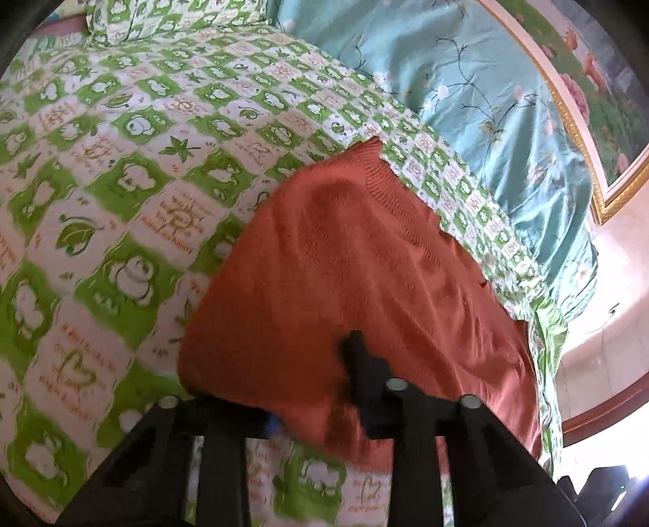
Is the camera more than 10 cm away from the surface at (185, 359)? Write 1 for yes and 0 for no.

0

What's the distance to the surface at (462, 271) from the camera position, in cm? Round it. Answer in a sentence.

The distance between the lens and the surface at (462, 271) is 26 cm.

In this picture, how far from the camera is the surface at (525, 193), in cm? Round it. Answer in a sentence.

The range from the camera to the surface at (525, 193) is 39 cm.

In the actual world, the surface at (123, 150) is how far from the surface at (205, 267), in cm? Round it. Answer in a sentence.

As the crow flies, the surface at (123, 150) to the surface at (205, 267) is 10 cm.

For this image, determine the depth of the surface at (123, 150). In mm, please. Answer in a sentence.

The camera is separated from the surface at (123, 150) by 106 mm.

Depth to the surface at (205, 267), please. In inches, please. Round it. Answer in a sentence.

From the viewpoint of this photo, the surface at (205, 267) is 4 in away.

